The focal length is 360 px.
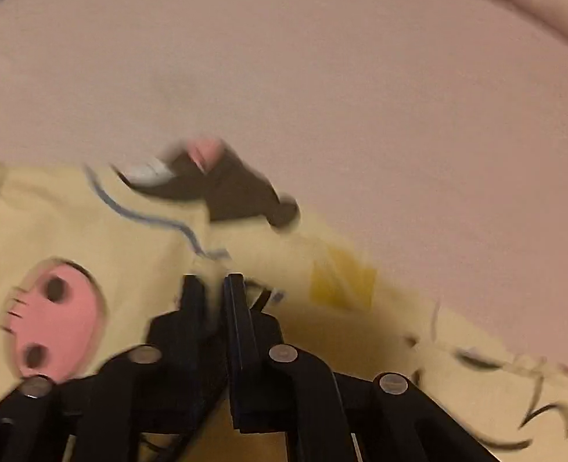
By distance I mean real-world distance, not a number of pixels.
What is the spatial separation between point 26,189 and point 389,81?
0.769 ft

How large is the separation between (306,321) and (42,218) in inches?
5.49

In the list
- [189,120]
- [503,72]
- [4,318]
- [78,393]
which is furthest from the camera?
[503,72]

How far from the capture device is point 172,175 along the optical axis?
169 mm

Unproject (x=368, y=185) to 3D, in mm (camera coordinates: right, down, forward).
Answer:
(43, -22, 179)

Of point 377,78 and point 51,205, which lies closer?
point 51,205

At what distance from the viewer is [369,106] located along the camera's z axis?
0.205 m

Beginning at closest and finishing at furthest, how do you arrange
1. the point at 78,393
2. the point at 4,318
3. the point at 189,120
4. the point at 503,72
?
the point at 78,393 → the point at 4,318 → the point at 189,120 → the point at 503,72

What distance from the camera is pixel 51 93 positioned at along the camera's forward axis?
19.3 cm

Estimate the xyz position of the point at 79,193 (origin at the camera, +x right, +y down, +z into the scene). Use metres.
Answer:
(-0.104, -0.018, 0.162)

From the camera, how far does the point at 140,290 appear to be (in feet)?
0.473

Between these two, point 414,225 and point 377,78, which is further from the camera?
point 377,78

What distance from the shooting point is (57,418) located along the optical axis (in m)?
0.060

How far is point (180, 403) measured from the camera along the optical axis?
0.073 meters

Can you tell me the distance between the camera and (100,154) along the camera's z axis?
0.175 m

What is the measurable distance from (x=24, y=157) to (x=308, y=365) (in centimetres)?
19.4

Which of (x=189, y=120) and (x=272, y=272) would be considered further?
(x=189, y=120)

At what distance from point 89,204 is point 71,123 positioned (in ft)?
0.211

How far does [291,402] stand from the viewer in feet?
0.251

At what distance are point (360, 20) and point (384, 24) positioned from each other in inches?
0.84

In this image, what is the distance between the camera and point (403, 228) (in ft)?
0.556

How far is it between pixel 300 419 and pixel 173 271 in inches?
3.86

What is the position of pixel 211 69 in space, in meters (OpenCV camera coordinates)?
(-0.044, -0.103, 0.210)
